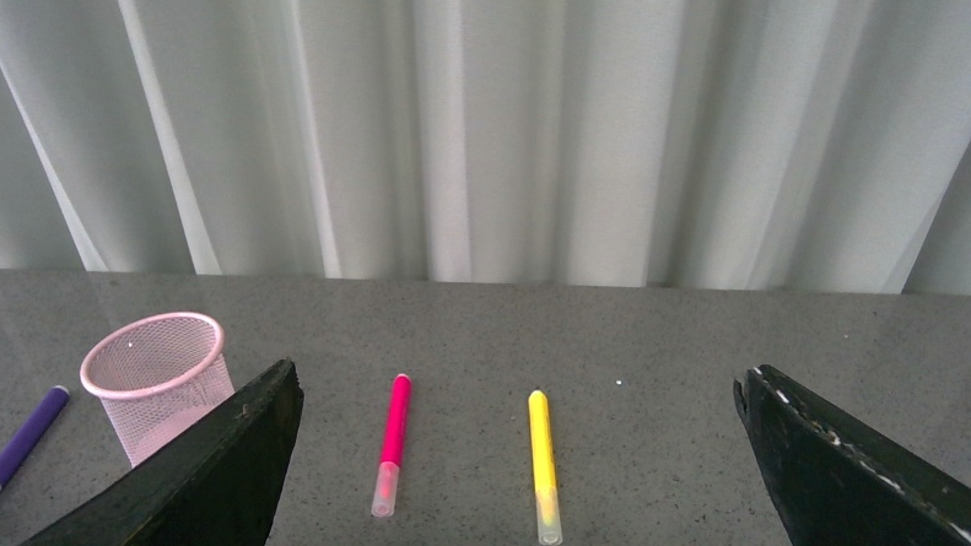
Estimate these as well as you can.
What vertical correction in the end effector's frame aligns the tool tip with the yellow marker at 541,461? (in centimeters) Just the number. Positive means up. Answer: -26.3
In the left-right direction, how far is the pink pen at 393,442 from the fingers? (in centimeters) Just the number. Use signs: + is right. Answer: -6.3
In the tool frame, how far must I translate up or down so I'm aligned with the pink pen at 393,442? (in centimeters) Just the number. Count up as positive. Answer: -26.5
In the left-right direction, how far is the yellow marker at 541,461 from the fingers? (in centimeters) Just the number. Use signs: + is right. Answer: +4.8
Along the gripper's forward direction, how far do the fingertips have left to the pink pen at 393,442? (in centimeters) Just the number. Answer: 22.5
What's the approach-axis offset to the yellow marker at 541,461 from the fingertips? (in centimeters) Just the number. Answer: 20.6
